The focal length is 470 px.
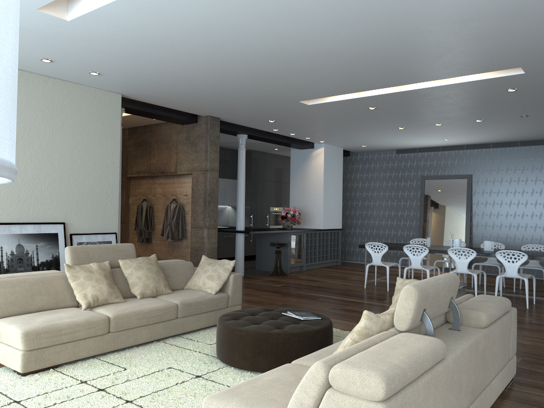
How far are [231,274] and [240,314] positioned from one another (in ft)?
3.89

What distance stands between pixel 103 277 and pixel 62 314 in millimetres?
593

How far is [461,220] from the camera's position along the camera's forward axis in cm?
1099

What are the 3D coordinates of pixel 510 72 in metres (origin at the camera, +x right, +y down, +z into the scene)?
(2.82, -1.56, 5.58)

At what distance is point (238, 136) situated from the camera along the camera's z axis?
9.63 meters

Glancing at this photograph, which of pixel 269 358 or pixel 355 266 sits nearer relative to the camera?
pixel 269 358

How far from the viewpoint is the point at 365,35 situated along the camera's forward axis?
443 centimetres

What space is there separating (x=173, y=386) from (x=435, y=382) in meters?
2.01

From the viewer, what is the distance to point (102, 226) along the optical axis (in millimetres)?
6615

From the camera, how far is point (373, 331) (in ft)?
8.56

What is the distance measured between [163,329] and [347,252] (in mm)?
8803

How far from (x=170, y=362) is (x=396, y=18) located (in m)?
3.52

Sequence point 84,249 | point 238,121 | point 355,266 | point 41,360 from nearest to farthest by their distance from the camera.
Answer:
point 41,360
point 84,249
point 238,121
point 355,266

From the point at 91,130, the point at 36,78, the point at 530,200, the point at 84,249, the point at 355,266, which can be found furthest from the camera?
the point at 355,266

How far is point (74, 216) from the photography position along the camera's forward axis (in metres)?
6.28

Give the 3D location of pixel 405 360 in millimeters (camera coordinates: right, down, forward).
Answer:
(581, 680, 2047)

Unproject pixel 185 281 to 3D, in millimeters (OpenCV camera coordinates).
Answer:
(-1035, 921, 5613)

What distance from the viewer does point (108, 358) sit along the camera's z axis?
13.5 ft

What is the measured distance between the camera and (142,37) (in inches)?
180

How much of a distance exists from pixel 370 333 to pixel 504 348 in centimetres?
149

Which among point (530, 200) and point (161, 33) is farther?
point (530, 200)

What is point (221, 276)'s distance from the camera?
17.9 feet

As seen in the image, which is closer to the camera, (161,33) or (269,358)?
(269,358)
